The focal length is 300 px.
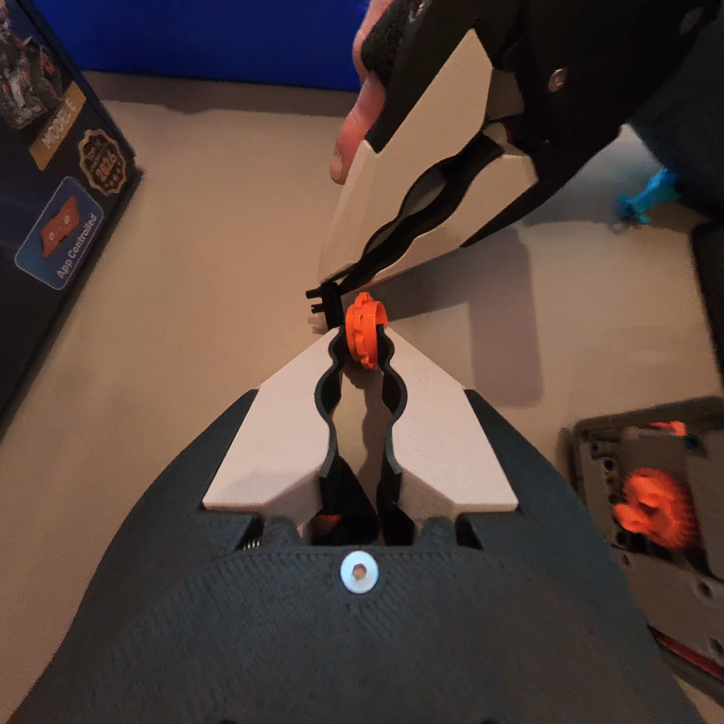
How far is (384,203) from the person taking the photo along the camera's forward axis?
12.1 cm

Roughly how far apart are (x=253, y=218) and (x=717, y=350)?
1.087 ft

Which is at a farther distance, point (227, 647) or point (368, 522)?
point (368, 522)

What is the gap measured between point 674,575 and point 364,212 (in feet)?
0.590

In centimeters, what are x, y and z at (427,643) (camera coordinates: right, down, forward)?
(0.9, 3.9, 4.2)

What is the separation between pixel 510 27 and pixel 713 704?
311 mm

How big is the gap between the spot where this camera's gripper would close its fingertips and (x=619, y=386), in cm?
17.7

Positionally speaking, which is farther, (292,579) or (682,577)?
(682,577)

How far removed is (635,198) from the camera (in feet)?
0.791

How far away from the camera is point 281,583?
0.048m

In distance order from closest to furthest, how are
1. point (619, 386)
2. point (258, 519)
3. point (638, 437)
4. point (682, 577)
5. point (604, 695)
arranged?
point (604, 695), point (258, 519), point (682, 577), point (638, 437), point (619, 386)

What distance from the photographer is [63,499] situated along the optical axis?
0.468ft

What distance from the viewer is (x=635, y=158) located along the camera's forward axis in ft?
0.852

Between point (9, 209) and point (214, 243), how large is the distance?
0.275 feet

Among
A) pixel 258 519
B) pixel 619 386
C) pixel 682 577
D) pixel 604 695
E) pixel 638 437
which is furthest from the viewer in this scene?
pixel 619 386

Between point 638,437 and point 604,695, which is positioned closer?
point 604,695

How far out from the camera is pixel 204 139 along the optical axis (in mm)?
210

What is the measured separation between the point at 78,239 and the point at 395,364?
7.26 inches

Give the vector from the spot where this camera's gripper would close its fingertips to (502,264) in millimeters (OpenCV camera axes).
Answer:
(98, -53, 61)

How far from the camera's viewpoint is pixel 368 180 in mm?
114

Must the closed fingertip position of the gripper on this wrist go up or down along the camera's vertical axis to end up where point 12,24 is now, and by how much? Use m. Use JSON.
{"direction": "up", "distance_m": 0.117}

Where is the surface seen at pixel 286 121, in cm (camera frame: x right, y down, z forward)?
(-5.6, -17.7, 22.4)

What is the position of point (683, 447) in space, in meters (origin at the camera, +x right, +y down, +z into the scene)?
(0.127, 0.034, 0.120)

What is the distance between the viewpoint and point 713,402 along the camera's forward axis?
0.104m

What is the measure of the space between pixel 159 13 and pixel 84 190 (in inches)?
5.01

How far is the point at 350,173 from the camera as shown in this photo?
119 mm

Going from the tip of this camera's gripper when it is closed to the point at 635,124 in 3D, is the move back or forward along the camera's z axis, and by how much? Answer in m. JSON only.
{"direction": "forward", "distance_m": 0.061}
